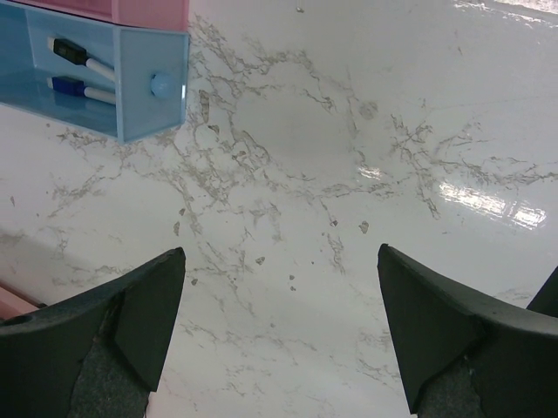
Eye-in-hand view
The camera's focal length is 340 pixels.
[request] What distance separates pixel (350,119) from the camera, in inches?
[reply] About 10.1 in
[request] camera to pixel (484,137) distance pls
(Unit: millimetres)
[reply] About 233 mm
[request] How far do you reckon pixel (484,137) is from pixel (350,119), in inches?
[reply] About 3.7 in
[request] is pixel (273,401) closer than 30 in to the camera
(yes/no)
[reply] Yes
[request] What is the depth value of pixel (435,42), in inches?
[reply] About 8.8 in
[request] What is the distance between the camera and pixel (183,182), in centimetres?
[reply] About 32.2 cm
